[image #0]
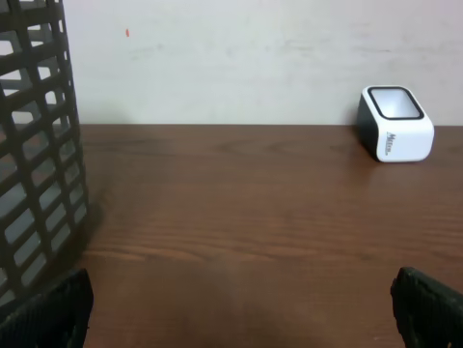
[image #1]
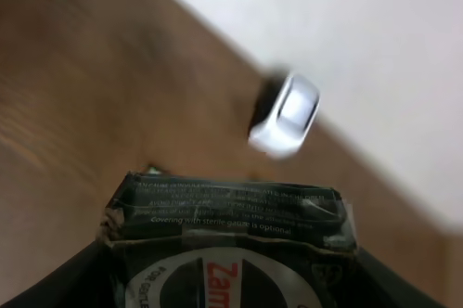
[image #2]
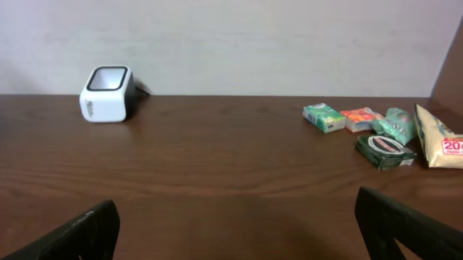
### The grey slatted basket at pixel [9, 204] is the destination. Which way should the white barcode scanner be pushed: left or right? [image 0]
left

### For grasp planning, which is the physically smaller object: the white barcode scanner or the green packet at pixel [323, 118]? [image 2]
the green packet

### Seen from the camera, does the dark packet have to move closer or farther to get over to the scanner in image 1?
farther

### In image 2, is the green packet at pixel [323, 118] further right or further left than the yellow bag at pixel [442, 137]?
left

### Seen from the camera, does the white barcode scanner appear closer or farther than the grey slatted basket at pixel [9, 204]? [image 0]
farther

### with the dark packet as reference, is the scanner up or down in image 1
up

